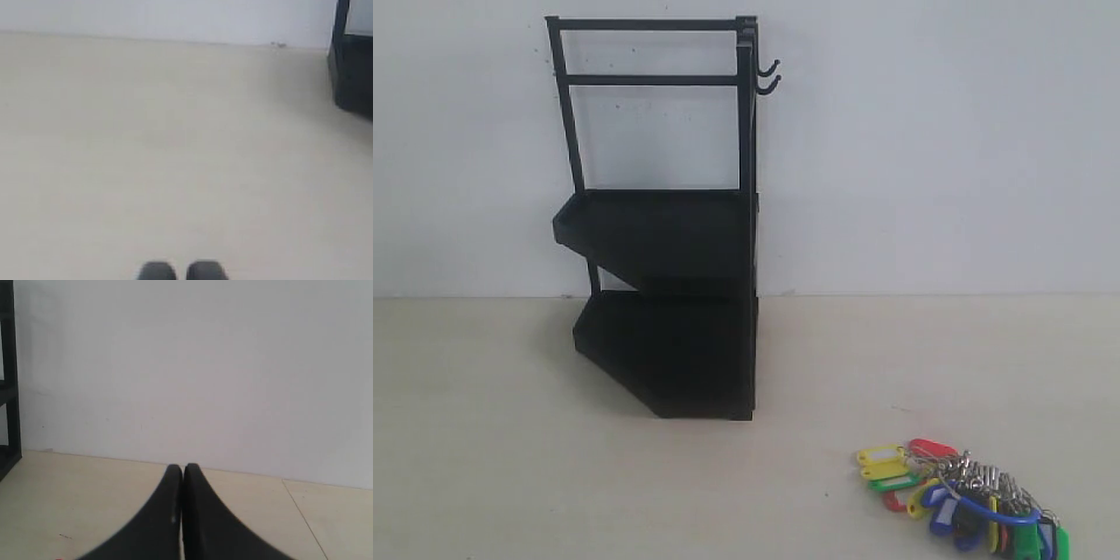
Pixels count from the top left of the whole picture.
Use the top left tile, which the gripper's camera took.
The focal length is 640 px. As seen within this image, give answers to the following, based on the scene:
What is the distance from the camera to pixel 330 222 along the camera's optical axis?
43.3 cm

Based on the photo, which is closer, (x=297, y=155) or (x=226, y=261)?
(x=226, y=261)

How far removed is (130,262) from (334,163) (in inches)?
7.37

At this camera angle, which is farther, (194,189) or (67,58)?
(67,58)

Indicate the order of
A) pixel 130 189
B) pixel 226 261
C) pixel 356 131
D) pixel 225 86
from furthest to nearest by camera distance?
pixel 225 86
pixel 356 131
pixel 130 189
pixel 226 261

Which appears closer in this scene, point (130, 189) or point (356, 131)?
point (130, 189)

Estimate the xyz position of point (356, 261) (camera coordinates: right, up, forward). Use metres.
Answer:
(0.106, -0.075, 0.401)

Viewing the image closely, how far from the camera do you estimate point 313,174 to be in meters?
0.48

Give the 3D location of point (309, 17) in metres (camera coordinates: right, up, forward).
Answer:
(0.127, 0.126, 0.678)

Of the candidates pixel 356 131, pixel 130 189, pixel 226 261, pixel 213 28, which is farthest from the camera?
pixel 213 28

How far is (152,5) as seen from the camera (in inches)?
27.15

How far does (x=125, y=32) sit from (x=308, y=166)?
0.987ft

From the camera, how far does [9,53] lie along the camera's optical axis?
0.67m

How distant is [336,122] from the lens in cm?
55.2

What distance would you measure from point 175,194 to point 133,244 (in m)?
0.06

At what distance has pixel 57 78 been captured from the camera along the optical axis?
24.49 inches

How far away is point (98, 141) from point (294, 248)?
7.57 inches

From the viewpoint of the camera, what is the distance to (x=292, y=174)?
48.5 cm

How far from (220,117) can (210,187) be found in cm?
10.8

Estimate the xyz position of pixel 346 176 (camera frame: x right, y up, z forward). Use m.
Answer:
(0.119, -0.028, 0.482)

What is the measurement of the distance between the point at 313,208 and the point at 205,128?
0.440 ft

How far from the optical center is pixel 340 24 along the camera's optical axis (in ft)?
2.06

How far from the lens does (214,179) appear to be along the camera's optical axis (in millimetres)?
477
